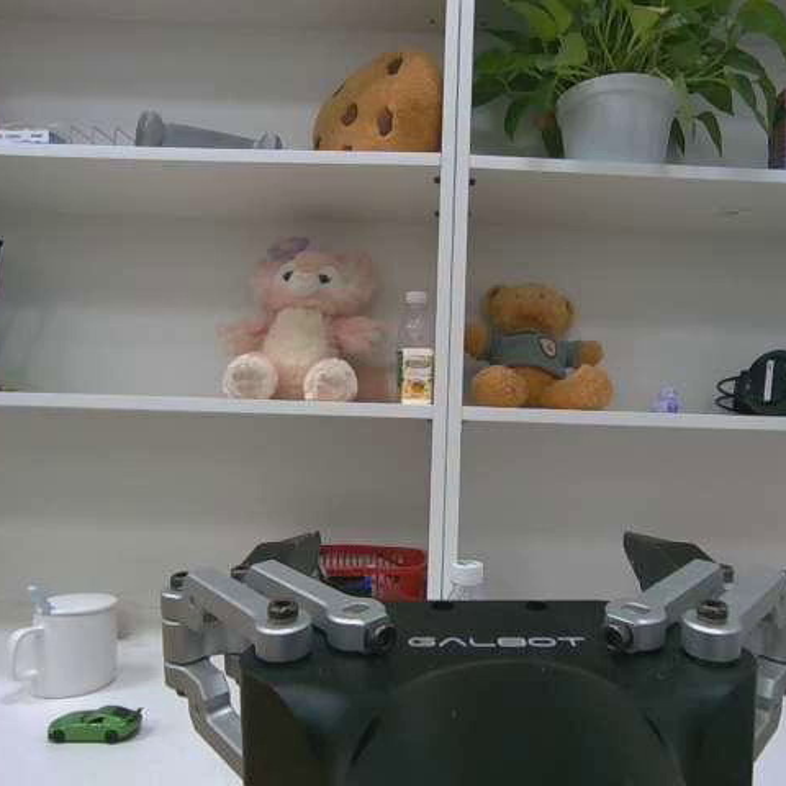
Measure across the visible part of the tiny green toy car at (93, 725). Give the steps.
Real size ≈ 8.5 cm
Edges: (49, 725), (141, 725)
Size in pixels = 141 - 49 = 92 px
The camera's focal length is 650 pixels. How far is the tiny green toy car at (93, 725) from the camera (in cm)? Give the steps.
Distance from the camera = focal length * real size / size in pixels = 650 * 8.5 / 92 = 60.1 cm
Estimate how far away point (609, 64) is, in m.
0.893
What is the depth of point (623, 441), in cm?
109.5
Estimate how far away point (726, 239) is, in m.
1.121
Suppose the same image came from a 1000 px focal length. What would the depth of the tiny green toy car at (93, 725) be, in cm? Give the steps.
Distance from the camera = focal length * real size / size in pixels = 1000 * 8.5 / 92 = 92.4 cm
